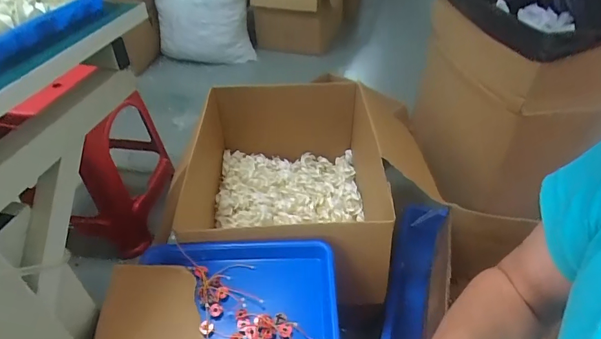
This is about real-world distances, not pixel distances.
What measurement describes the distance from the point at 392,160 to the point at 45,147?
1.156 m

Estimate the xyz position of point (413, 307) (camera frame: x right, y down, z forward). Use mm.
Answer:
(282, 344, 1005)

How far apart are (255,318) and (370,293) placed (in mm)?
272

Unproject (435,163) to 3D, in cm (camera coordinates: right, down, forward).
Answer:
(49.2, -2.2, 146.3)

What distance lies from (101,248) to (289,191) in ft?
1.841

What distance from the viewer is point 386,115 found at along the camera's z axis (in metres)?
1.383

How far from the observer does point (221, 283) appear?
67.6 cm

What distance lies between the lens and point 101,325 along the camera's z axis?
59.3cm

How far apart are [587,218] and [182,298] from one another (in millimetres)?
571

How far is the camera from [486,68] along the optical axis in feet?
4.312

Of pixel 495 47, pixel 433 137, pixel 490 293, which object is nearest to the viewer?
pixel 490 293

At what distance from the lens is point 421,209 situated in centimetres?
111.4

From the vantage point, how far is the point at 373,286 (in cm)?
79.3

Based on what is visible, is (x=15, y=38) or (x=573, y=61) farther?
(x=573, y=61)

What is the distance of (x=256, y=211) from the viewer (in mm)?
1076

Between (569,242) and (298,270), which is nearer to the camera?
(569,242)

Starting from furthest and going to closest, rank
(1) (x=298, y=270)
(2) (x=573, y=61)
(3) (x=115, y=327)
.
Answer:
1. (2) (x=573, y=61)
2. (1) (x=298, y=270)
3. (3) (x=115, y=327)

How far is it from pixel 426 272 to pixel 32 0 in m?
0.967

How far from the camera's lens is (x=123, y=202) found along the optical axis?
1062 mm

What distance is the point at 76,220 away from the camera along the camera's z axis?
41.95 inches

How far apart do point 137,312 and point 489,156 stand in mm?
1343

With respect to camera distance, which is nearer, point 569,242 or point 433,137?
point 569,242

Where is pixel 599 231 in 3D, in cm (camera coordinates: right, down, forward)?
(19.9, 4.2, 26.9)
